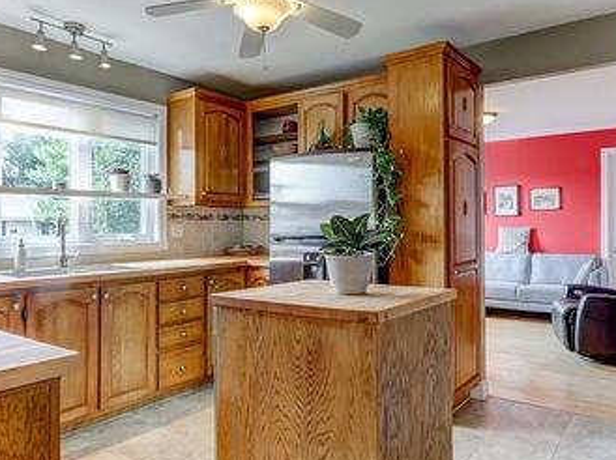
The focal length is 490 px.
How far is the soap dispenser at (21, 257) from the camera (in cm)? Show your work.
Endpoints: (20, 237), (20, 273)
True span ≈ 22.7 cm
Apparent span = 273 - 237 = 36 px
Depth = focal length · true span / apparent span = 490 · 22.7 / 36 = 309.0 cm
